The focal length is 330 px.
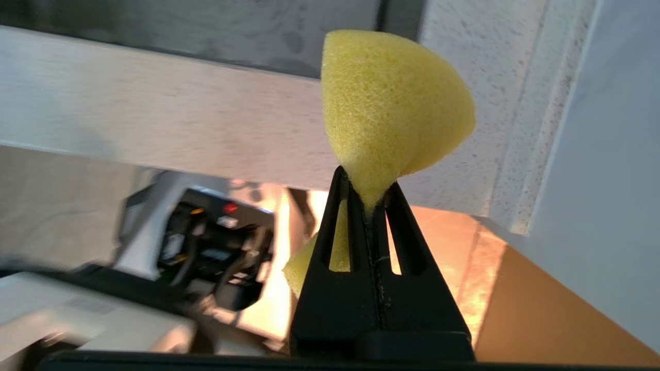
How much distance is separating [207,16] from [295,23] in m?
0.125

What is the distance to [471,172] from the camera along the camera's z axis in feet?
1.132

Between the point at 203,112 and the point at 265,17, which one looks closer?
the point at 203,112

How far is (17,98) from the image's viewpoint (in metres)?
0.296

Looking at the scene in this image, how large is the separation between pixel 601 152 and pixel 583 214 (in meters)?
0.057

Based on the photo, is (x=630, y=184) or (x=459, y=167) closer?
(x=630, y=184)

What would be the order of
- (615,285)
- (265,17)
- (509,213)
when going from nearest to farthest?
(615,285)
(509,213)
(265,17)

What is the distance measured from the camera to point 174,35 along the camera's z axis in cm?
46.7

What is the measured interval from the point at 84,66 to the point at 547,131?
1.469ft

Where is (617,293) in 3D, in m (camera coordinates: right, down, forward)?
(0.222, 0.083, 0.256)

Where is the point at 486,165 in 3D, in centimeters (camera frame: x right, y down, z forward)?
(16.1, -2.1, 34.5)

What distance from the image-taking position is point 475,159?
13.52 inches

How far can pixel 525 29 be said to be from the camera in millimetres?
325

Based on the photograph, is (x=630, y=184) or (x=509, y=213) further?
(x=509, y=213)

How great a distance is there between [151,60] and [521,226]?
40.4 cm

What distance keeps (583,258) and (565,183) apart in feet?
0.243

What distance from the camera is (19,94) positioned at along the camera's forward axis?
0.296 m

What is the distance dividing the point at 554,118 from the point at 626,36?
0.274ft

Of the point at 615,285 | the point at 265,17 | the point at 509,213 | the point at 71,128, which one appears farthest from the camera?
the point at 265,17

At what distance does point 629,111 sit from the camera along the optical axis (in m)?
0.271

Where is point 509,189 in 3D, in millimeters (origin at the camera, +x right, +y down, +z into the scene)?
(188, 3, 351)

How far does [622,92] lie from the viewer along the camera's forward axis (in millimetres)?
279

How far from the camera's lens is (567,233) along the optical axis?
0.315m
